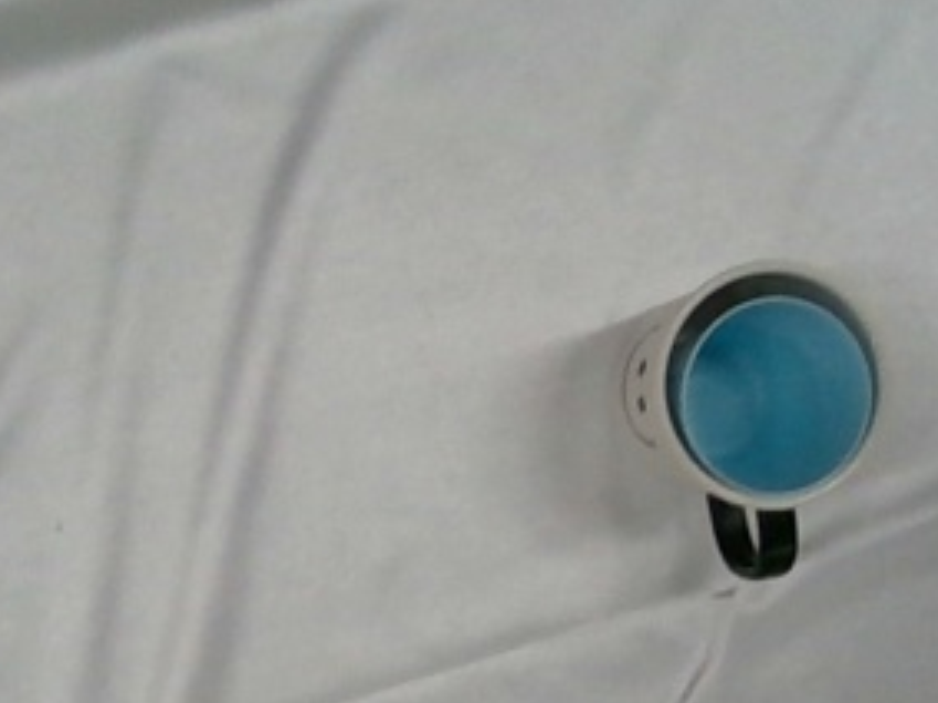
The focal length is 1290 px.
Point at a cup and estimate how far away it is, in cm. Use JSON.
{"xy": [754, 386], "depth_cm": 56.5}
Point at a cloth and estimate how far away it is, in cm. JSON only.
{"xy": [140, 572], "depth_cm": 56.5}
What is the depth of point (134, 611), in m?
0.565
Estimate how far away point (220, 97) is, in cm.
55.5
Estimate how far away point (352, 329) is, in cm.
56.6
